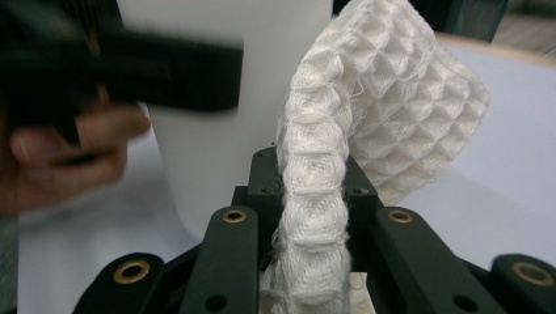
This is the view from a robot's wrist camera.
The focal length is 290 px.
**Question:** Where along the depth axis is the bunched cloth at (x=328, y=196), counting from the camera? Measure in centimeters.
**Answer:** Around 7.0 cm.

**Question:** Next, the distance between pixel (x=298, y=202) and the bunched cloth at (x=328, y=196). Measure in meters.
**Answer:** ~0.008 m

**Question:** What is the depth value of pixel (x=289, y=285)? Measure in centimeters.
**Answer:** About 6.6 cm.

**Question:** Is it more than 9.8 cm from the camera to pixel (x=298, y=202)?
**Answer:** no

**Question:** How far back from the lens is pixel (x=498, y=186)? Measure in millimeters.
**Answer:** Roughly 192 mm.

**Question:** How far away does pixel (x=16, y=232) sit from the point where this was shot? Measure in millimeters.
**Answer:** It's about 197 mm away.

